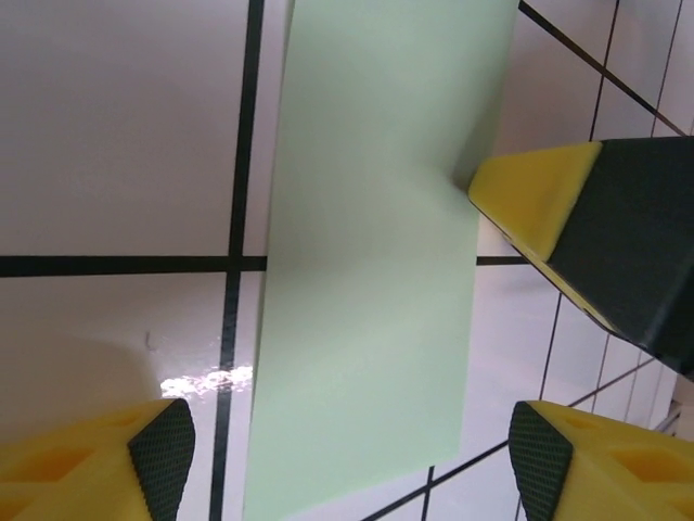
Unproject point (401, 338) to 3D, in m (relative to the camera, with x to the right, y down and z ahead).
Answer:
(0.020, 0.027, 0.154)

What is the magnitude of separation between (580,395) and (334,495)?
0.223m

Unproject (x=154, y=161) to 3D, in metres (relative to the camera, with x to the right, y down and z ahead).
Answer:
(-0.040, -0.021, 0.089)

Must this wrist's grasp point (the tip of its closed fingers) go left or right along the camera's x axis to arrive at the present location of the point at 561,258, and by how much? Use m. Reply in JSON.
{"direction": "right", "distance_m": 0.058}

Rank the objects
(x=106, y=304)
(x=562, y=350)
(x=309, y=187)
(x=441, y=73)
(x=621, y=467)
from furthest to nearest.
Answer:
(x=562, y=350), (x=441, y=73), (x=309, y=187), (x=106, y=304), (x=621, y=467)

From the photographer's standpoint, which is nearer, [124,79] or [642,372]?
[124,79]

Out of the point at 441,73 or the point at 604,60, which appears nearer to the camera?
the point at 441,73

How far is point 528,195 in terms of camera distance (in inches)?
5.01

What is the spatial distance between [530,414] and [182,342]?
78 millimetres

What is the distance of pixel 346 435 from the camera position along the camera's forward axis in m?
0.145

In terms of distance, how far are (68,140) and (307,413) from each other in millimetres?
95

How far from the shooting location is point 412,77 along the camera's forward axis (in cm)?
13.3

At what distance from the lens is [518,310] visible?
0.687 feet

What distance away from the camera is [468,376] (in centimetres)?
19.0

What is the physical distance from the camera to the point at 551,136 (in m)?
0.198

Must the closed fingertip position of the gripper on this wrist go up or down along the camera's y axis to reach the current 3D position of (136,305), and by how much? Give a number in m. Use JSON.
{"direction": "up", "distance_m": 0.025}

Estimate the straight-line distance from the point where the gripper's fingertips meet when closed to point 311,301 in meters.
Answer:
0.040

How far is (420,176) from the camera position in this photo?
0.144 meters

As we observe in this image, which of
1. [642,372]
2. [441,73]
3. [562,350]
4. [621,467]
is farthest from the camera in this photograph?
[642,372]

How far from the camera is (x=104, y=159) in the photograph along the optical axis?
0.273 feet

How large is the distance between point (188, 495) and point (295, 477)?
0.035 meters

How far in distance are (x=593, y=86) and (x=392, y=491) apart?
0.710ft

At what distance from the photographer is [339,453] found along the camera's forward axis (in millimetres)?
144

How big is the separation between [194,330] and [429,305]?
3.54 inches

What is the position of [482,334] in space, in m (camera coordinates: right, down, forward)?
(0.061, 0.032, 0.191)

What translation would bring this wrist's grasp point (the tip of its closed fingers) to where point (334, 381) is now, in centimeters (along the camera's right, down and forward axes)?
(-0.5, 0.3, 4.2)

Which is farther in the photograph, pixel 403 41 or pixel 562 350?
pixel 562 350
